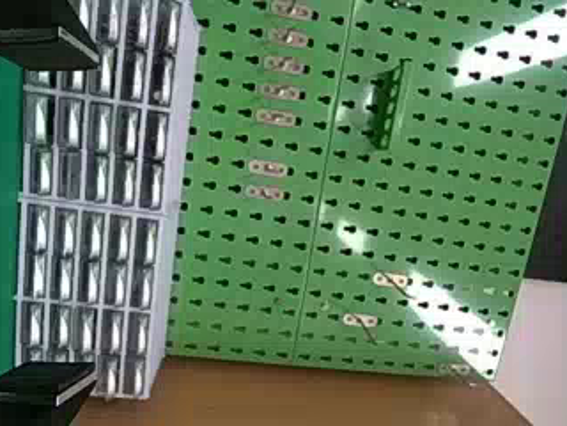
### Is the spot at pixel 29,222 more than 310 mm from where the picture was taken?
Yes

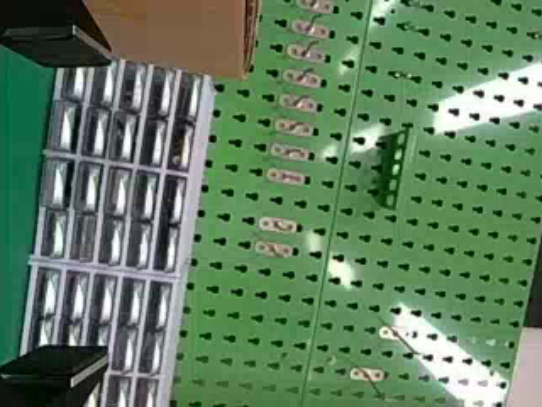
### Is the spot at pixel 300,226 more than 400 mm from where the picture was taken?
Yes

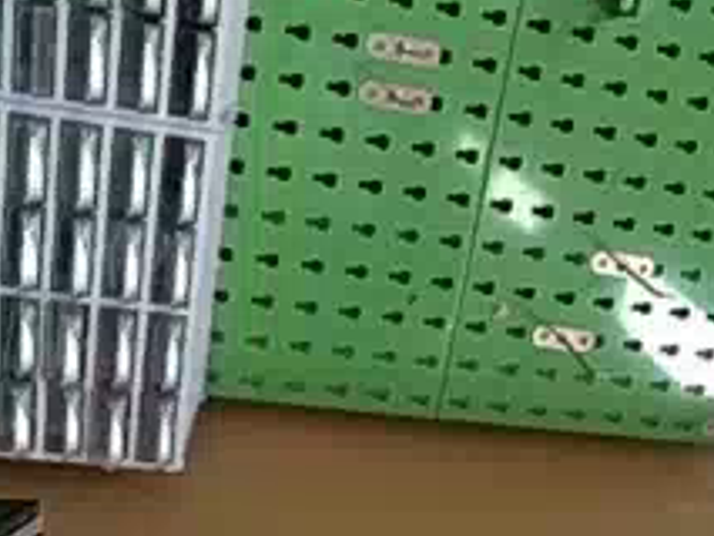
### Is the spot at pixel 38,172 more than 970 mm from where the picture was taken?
No

